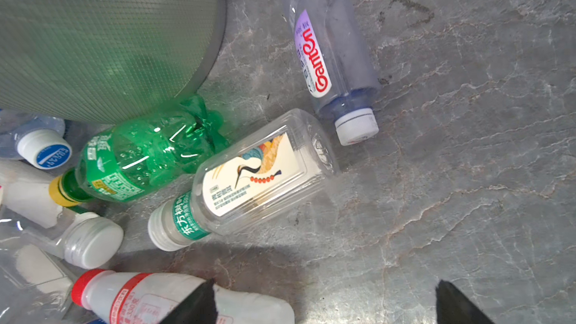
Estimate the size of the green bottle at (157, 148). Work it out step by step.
Real size ~ 16.3 cm
Opposite edges: (50, 194), (222, 121)
Size in the image = sqrt((222 - 50)**2 + (194 - 121)**2) = 187 px
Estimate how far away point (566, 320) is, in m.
0.193
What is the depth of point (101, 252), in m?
0.238
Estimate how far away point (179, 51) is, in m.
0.222
